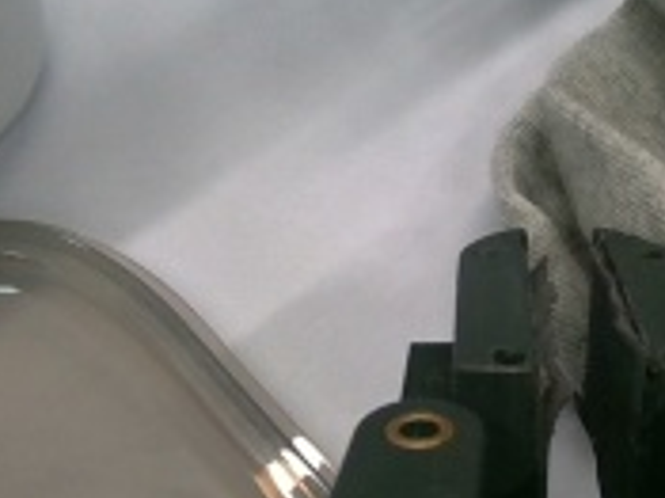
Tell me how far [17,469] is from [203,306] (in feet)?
0.10

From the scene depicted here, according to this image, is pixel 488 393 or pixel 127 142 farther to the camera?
pixel 127 142

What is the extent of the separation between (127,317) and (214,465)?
0.03 m

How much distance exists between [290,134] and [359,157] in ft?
0.04

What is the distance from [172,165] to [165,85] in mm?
16

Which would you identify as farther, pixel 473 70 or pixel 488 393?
pixel 473 70

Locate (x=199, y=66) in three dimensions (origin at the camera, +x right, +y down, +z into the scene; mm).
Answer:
(-22, -32, 149)

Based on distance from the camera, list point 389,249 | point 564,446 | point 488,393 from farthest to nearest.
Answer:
point 389,249 > point 564,446 > point 488,393

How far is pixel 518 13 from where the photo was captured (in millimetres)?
155

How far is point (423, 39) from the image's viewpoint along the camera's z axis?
0.499ft

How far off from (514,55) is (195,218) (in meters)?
0.07

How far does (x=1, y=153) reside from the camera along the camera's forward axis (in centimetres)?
14.1

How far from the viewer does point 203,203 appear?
136 millimetres

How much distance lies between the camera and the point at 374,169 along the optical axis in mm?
139

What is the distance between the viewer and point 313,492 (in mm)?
111

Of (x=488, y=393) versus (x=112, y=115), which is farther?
(x=112, y=115)

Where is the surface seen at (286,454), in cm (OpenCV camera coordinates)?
(-0.6, 2.8, 11.5)

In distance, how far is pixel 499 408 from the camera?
0.07 meters

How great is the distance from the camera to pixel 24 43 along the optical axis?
13.5 centimetres

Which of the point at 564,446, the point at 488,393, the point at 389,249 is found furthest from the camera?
the point at 389,249

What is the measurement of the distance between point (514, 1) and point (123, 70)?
0.238 feet

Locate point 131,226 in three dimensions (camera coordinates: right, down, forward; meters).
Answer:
(-0.030, -0.003, 0.134)

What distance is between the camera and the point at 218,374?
0.12 metres
